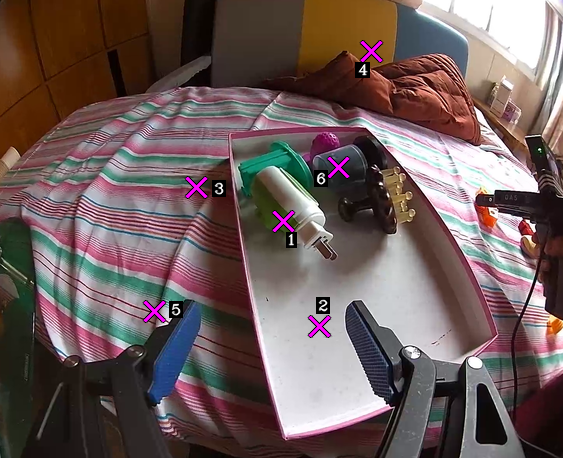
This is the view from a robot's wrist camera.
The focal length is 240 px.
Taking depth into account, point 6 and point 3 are one hundred forty-nine millimetres apart.
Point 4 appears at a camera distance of six hundred eighty-eight millimetres.
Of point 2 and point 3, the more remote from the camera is point 3.
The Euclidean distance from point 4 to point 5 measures one thousand twenty-one millimetres.
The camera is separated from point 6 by two hundred fifteen millimetres.
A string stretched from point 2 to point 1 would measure eighty millimetres.
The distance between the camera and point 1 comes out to one hundred seventy-three millimetres.
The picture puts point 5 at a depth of one hundred fifty-eight millimetres.
